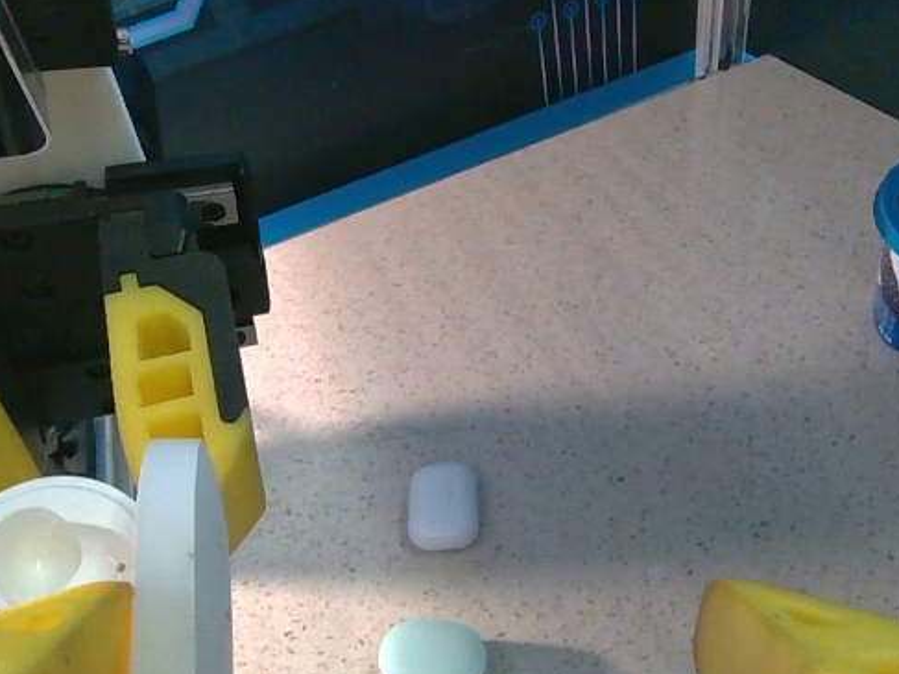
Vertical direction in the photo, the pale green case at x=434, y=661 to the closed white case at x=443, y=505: up.
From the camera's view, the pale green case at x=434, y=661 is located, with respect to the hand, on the right.
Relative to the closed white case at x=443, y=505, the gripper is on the left.
